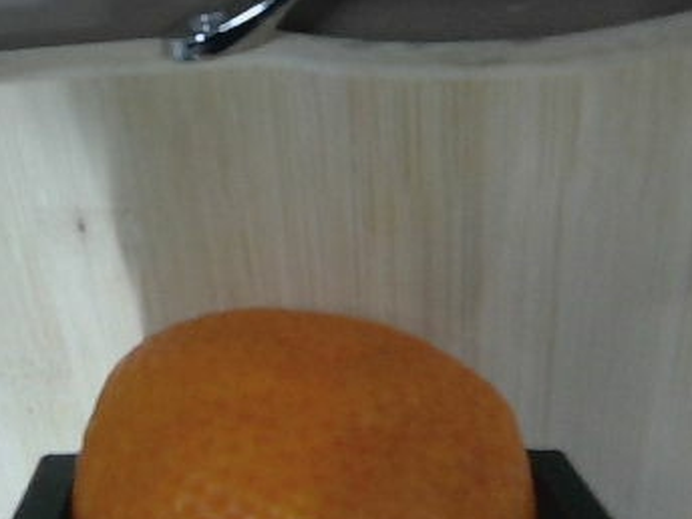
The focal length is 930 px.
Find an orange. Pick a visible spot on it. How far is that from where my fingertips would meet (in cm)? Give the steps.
Where the fingertips would meet: at (294, 494), depth ≈ 16.0 cm
Orange: at (294, 473), depth ≈ 12.3 cm
Forward = object depth - fingertip depth = 12.3 - 16.0 = -3.7 cm
Right of the fingertips ≈ -0.3 cm
Down from the fingertips ≈ -1.6 cm
Total distance = √(forward² + right² + down²) = √((-3.7)² + (-0.3)² + (-1.6)²) = 4.0 cm
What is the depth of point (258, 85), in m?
0.162
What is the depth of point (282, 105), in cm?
16.4
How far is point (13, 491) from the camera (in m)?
0.223
